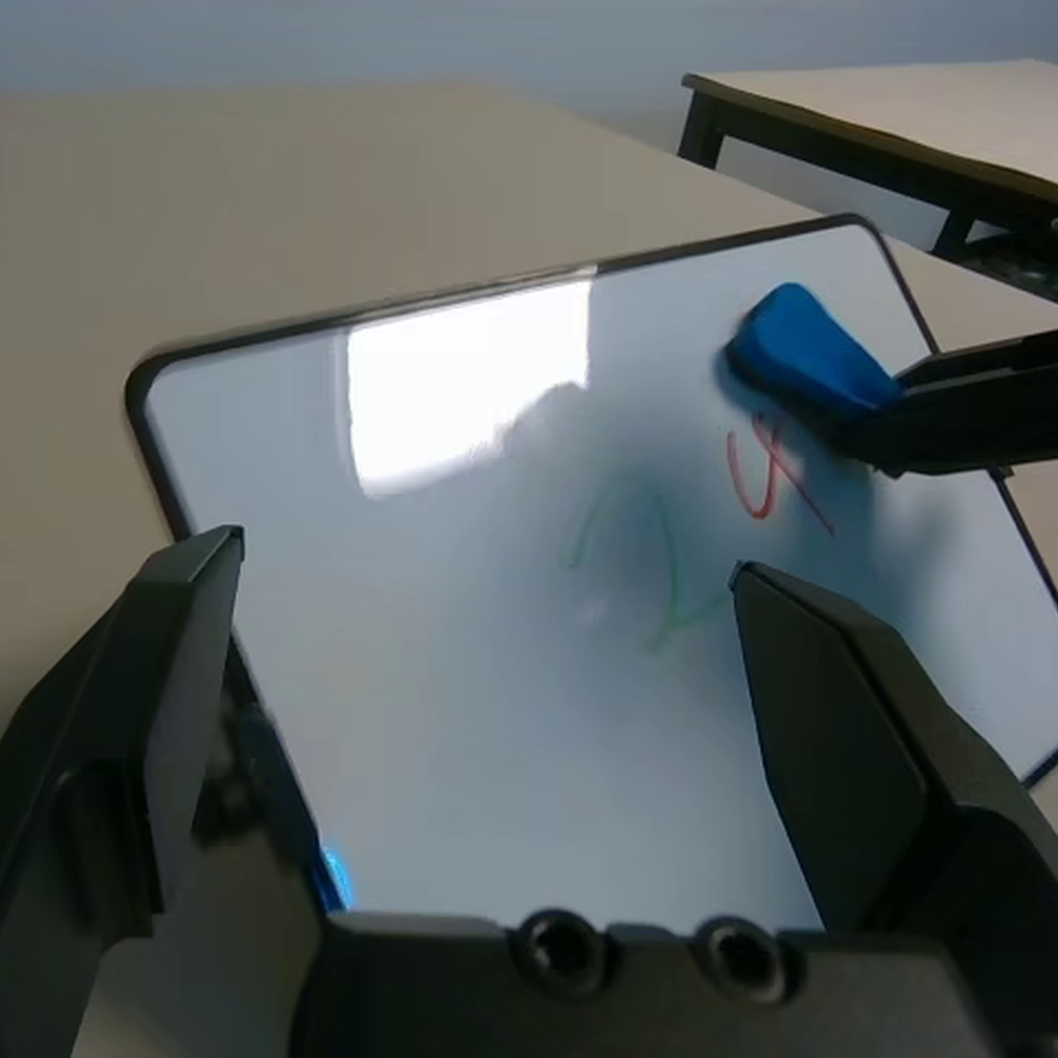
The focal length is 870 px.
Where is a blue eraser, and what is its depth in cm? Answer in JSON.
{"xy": [796, 353], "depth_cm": 18.5}
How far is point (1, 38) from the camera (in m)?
0.541
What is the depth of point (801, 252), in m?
0.204
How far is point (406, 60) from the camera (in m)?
0.680
